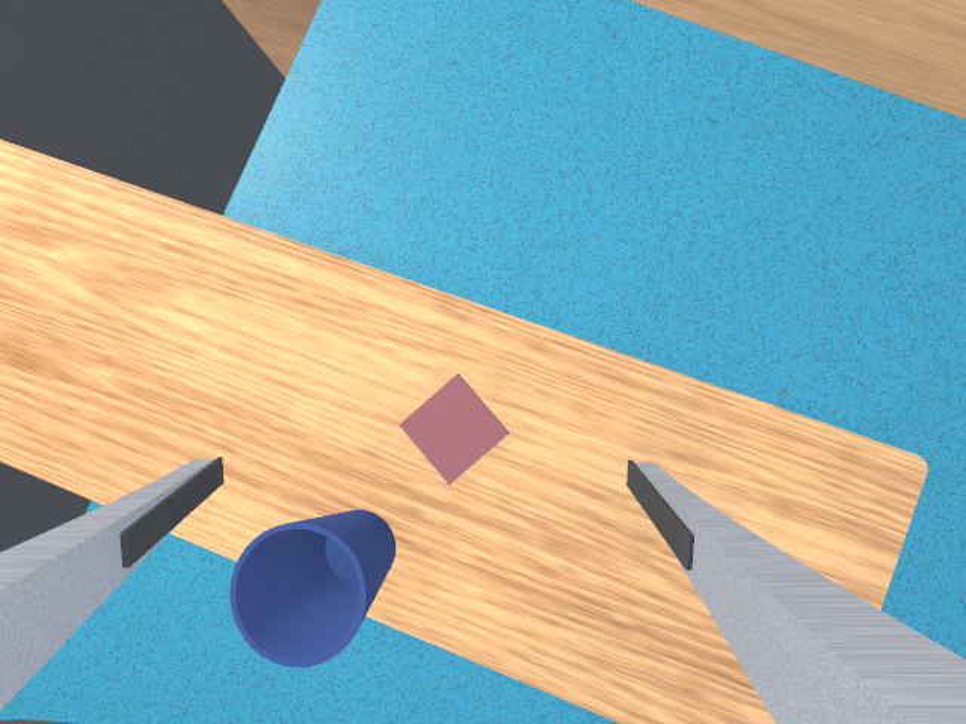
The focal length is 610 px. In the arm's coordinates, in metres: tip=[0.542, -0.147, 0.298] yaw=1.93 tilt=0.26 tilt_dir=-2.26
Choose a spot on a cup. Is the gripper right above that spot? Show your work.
Cup: at (310, 585)
Going straight down, the gripper lands at: (503, 428)
Error right in the picture ≈ -0.116 m
Error up in the picture ≈ -0.096 m
Picture right, in the arm's axes = (cos(yaw), sin(yaw)) = (cos(1.93), sin(1.93)) = (-0.352, 0.936)
Picture up, in the arm's axes = (-sin(yaw), cos(yaw)) = (-0.936, -0.352)
Move = error right × picture right + error up × picture up = -0.116 × (-0.352, 0.936) + (-0.096) × (-0.936, -0.352) = (0.131, -0.075) m
Goal = tip + move = (0.542, -0.147) + (0.131, -0.075) = (0.673, -0.222) m
Length of the move = √(0.131² + (-0.075)²) = 0.151 m
Lined up (within 0.02 m)? 0.151 ≥ 0.02, so no
